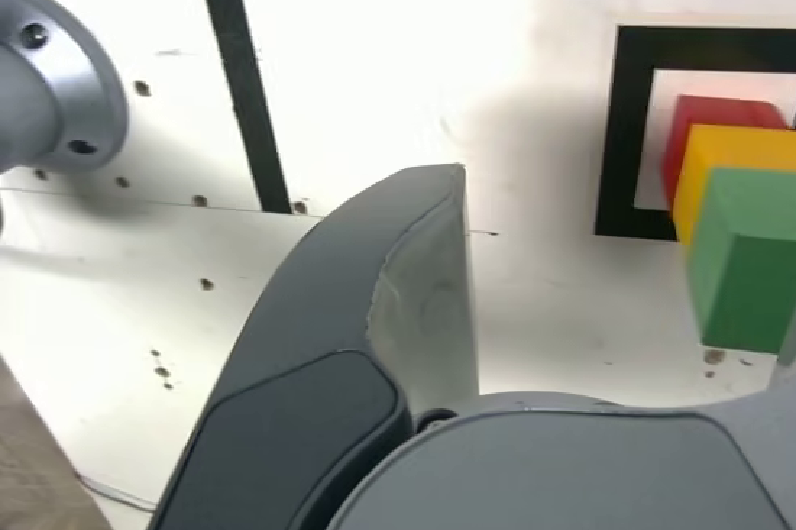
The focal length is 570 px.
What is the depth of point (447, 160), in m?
0.29
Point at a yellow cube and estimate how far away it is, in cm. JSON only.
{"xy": [714, 145], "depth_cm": 19.6}
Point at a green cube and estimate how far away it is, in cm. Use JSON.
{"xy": [766, 222], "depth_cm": 15.5}
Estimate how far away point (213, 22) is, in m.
0.27
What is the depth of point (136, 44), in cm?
28.7
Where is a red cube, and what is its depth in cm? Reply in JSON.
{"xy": [695, 109], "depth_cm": 23.7}
